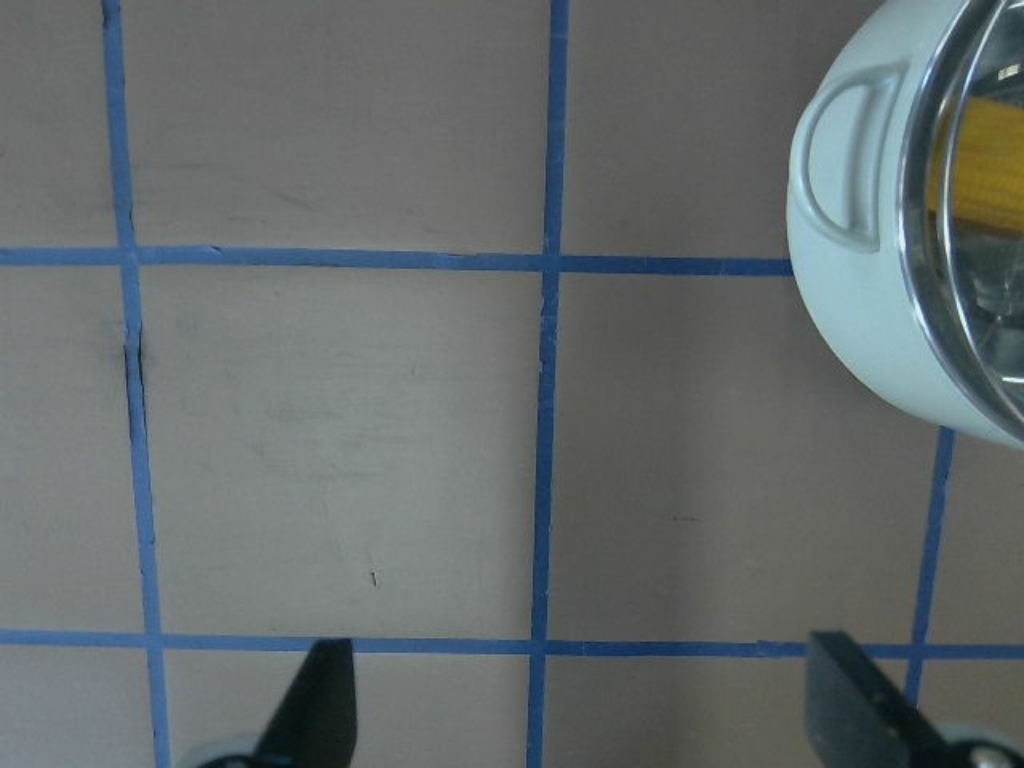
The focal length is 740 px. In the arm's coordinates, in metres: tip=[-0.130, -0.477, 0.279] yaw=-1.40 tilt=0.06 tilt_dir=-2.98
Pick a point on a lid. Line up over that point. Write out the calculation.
Lid: at (954, 116)
Going straight down, the gripper lands at: (537, 403)
Offset right in the picture ≈ 0.156 m
Offset up in the picture ≈ 0.138 m
Picture right, in the arm's axes = (cos(yaw), sin(yaw)) = (cos(-1.40), sin(-1.40)) = (0.170, -0.985)
Picture up, in the arm's axes = (-sin(yaw), cos(yaw)) = (0.985, 0.170)
Move = offset right · picture right + offset up · picture up = 0.156 · (0.170, -0.985) + 0.138 · (0.985, 0.170) = (0.162, -0.130) m
New position = tip + move = (-0.130, -0.477) + (0.162, -0.130) = (0.032, -0.607) m
Length of the move = √(0.162² + (-0.130)²) = 0.208 m
Lined up already (within 0.02 m)? 0.208 ≥ 0.02, so no
